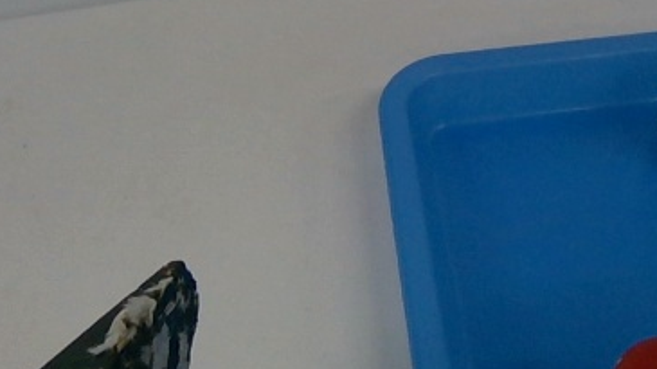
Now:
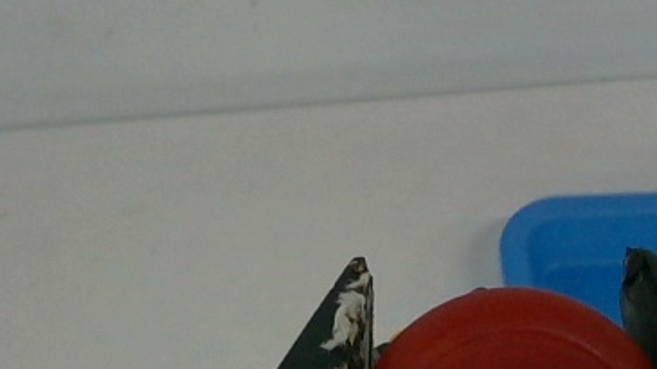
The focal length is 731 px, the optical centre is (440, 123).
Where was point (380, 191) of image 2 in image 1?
[266, 70]
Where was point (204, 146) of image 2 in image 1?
[80, 41]
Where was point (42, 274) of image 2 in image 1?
out of view
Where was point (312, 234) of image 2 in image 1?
[194, 117]
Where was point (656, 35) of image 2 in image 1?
out of view
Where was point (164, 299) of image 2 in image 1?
[39, 193]
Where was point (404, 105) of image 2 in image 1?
out of view
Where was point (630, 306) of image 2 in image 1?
on the gripper
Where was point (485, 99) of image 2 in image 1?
out of view
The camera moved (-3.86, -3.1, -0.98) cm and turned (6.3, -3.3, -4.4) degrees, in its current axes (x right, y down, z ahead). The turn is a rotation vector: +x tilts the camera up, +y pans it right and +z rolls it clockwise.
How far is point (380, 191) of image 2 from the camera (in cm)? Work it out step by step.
In image 1: (266, 70)
Lens distortion: small
Without the rotation = (266, 70) rotated by (-6.3, 3.3, 4.4) degrees = (312, 139)
Parallax in x = 312 - 380 = -68 px
Pixels from centre = 312 - 440 = -128 px
Depth = (focal length * move right - pixels from centre * move ahead) / parallax = (731 * (-3.86) - (-128) * (-0.98)) / (-68) = (-2821.66 - 125.44) / (-68) = -2947.1 / (-68) = 43.3 cm
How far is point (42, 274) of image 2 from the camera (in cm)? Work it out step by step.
In image 1: out of view, so can't triangulate
Estimated depth ≈ 38.2 cm
